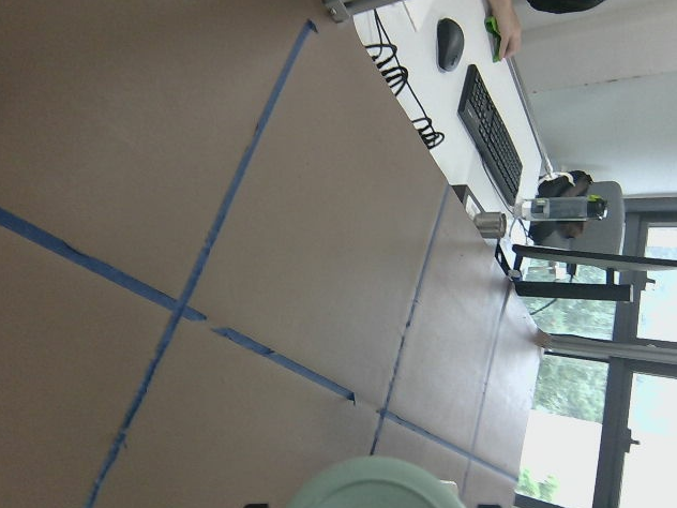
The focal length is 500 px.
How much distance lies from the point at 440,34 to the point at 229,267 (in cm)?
79.0

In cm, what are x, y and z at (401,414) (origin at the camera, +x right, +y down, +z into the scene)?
(9.4, 24.2, 75.0)

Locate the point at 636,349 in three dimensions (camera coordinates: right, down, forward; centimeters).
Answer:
(77.1, 24.8, 128.3)

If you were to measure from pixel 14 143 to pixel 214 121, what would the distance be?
168 mm

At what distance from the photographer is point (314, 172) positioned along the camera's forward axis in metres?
0.562

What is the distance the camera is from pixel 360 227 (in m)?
0.643

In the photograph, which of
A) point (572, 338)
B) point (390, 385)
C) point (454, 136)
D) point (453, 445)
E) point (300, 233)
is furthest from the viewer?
point (572, 338)

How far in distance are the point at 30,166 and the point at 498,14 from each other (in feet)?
4.091

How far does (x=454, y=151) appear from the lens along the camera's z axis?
111.1cm

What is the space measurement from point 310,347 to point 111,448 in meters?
0.240

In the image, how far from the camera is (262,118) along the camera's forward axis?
1.627 feet

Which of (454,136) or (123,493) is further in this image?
(454,136)

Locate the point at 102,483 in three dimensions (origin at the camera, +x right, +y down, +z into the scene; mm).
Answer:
(-177, 172, 370)

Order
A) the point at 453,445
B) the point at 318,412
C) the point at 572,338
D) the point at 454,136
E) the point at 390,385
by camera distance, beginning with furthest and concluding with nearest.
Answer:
the point at 572,338, the point at 454,136, the point at 453,445, the point at 390,385, the point at 318,412

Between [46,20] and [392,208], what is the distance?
0.474m

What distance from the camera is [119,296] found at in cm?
37.8

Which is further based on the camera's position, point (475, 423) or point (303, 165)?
point (475, 423)

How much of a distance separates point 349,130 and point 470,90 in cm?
64.7

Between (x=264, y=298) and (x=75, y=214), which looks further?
(x=264, y=298)

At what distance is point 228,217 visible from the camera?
46.3 cm

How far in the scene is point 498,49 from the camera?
131.0 centimetres

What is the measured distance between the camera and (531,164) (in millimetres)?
1664

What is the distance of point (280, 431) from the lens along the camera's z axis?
0.528m
